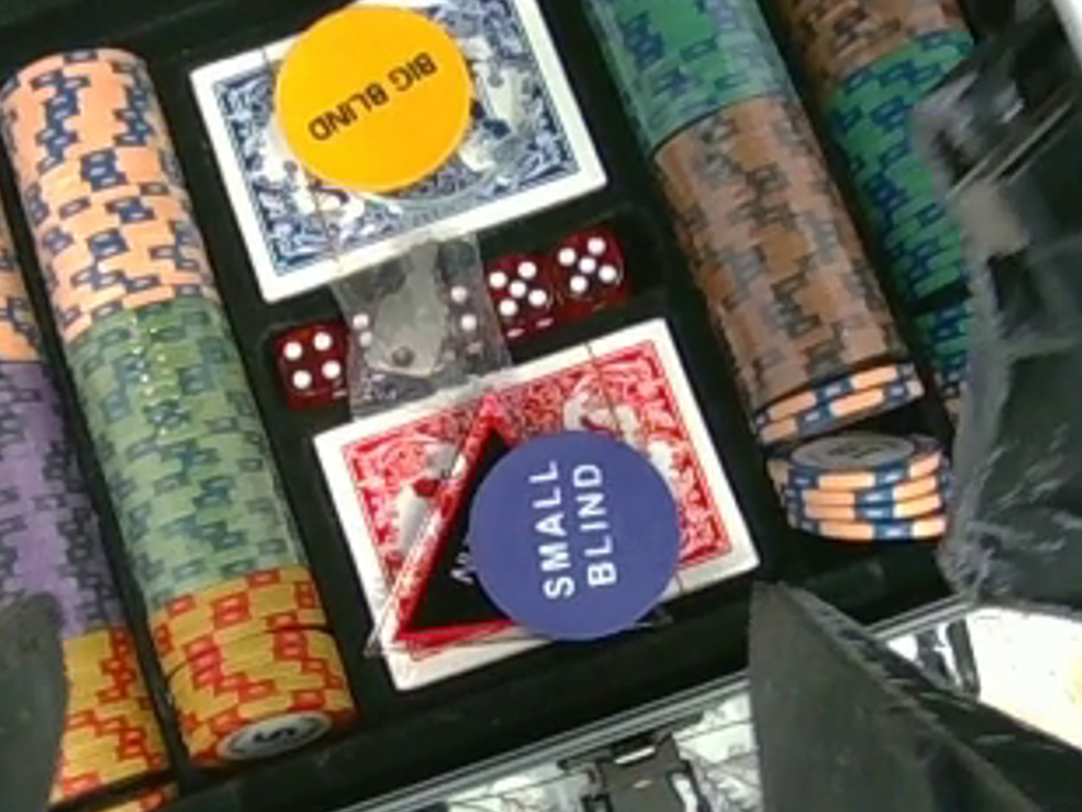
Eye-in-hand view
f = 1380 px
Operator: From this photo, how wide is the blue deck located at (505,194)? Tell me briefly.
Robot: I'd say 2.4 in.
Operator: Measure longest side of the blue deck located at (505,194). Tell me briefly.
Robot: Approximately 3.6 in.
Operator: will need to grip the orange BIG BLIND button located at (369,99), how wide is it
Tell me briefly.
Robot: Just about 1.9 in.
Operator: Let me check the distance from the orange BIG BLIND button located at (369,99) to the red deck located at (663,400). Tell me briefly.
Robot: roughly 4.0 in
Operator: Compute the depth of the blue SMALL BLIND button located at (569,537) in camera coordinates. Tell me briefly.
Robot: Around 12.3 in.
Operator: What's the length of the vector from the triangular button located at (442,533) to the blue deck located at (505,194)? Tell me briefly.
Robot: Roughly 3.4 in.
